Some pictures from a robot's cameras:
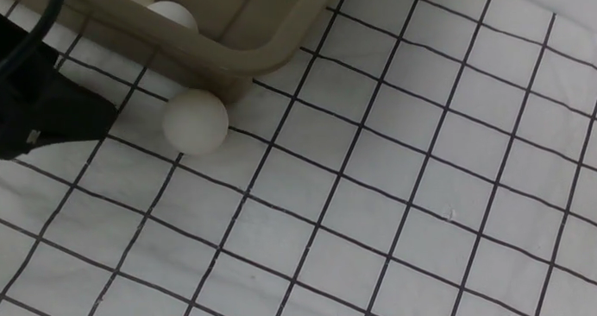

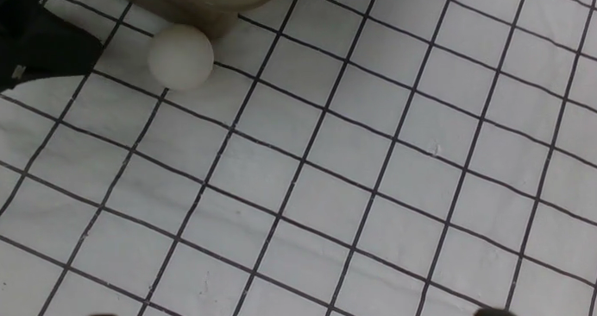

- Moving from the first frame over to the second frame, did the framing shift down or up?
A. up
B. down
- B.
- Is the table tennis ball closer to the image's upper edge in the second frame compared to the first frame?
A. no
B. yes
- B.
